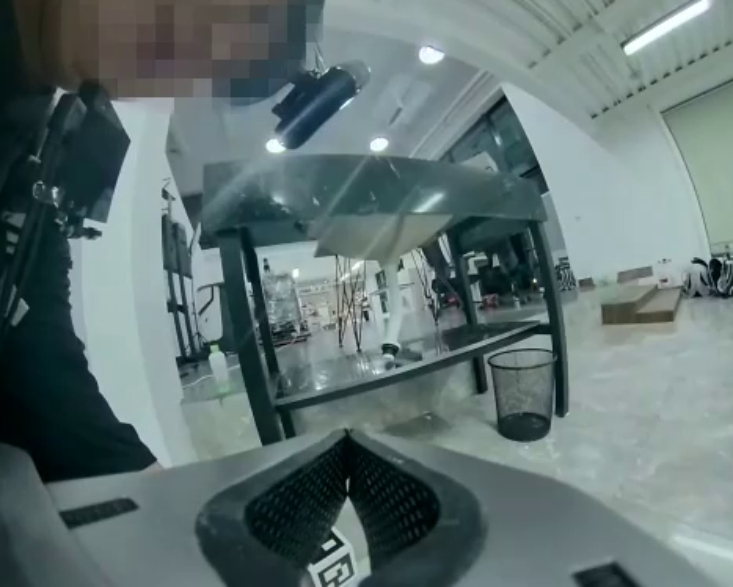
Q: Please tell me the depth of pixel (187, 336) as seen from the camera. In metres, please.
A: It's roughly 2.269 m from the lens.
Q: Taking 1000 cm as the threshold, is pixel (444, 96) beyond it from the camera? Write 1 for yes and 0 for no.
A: 0
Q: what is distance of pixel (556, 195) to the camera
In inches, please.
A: I'd estimate 152.1 in.
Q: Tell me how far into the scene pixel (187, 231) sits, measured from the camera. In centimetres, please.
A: The camera is 267.4 cm from pixel (187, 231).
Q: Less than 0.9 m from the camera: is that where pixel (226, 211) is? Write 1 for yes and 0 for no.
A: 1
